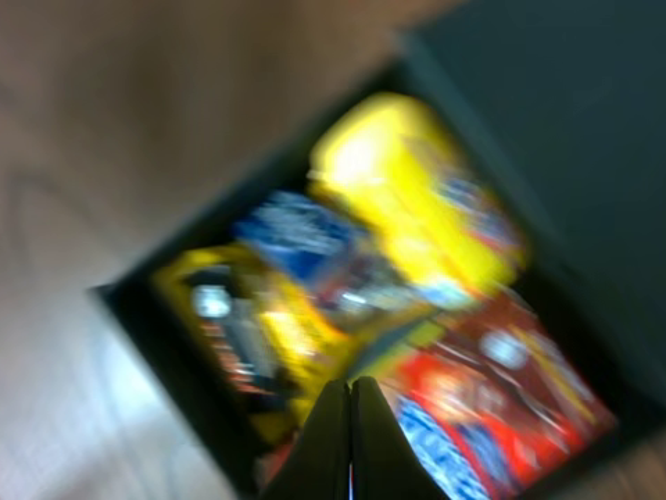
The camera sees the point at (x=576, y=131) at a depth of 19.1 centimetres.
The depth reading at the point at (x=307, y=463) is 6.0 centimetres.
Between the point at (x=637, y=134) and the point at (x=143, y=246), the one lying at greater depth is the point at (x=143, y=246).
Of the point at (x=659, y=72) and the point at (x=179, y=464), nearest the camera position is the point at (x=659, y=72).
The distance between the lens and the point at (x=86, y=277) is 30.2 centimetres.
